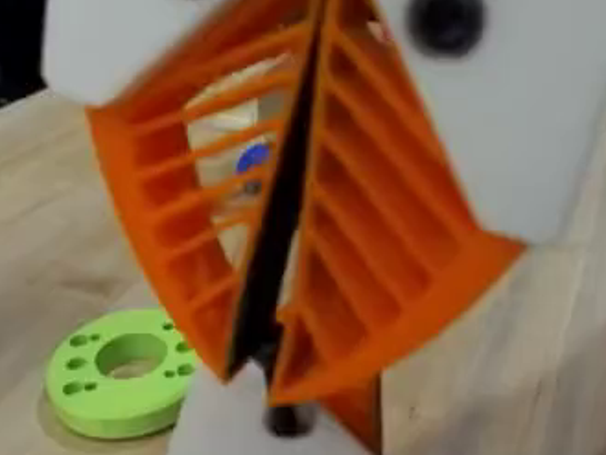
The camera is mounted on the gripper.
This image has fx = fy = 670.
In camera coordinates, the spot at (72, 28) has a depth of 13 cm.
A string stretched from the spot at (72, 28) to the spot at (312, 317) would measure 7 cm.
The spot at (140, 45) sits 13 cm from the camera.
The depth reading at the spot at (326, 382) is 14 cm.
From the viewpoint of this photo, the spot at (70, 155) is 64 cm away.
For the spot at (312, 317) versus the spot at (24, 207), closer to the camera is the spot at (312, 317).
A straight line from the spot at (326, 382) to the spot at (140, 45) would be 8 cm long.
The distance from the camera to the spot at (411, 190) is 13 cm.
